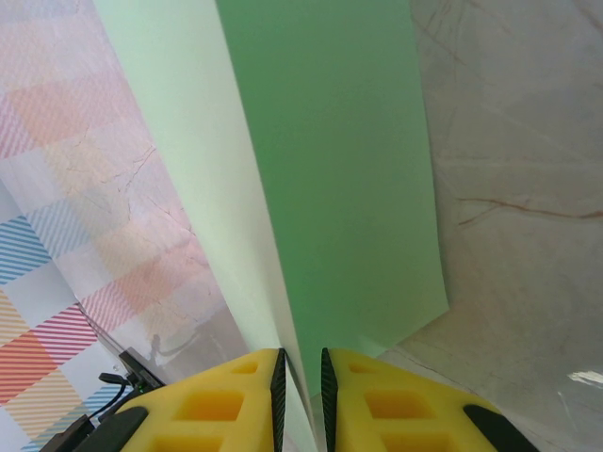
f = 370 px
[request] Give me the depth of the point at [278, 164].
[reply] ~2.5 inches
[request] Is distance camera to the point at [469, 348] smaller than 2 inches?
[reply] no
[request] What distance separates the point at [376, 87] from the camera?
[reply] ~2.4 inches
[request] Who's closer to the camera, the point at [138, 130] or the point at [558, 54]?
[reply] the point at [558, 54]
